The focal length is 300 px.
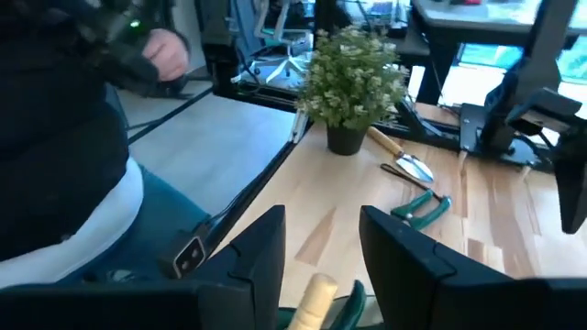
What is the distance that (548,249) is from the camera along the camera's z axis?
0.410 m

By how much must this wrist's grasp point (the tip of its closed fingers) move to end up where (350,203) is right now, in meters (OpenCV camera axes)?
(0.070, 0.044, 0.363)

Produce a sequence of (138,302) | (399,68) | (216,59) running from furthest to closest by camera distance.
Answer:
(216,59) → (399,68) → (138,302)

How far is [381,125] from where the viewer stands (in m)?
0.631

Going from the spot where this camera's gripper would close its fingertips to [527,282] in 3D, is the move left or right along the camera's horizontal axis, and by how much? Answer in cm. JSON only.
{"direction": "right", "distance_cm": 1.9}

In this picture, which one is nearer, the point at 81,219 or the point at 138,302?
the point at 138,302

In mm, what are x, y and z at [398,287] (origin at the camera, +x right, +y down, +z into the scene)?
(25, 31, 75)

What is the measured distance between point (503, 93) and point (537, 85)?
0.147 ft

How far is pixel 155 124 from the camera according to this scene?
2.233 metres

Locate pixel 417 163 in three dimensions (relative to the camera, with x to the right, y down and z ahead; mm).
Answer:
(218, -2, 549)

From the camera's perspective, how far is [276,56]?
10.407ft

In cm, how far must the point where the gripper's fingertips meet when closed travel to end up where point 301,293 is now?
28.2

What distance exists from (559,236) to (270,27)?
2.505 meters

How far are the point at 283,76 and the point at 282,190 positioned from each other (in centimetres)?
258.4

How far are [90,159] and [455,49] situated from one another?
3.128 ft

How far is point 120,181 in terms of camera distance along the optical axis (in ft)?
1.978

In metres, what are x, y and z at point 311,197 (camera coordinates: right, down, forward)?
(0.018, 0.053, 0.481)

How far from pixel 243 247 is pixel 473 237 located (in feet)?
1.474

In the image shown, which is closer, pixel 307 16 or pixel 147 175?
pixel 147 175

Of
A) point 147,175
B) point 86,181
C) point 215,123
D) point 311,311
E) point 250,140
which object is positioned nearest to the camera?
point 311,311

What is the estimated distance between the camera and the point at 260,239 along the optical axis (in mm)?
75

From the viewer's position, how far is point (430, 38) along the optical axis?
0.867 metres

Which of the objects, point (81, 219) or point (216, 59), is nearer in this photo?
point (81, 219)

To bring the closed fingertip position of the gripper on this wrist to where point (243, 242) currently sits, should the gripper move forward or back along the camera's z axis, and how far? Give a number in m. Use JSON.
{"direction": "back", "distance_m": 0.035}

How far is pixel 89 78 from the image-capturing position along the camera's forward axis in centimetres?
48.0

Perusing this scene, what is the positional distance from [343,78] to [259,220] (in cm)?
39.0

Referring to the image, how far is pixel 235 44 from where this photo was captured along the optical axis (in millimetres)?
684
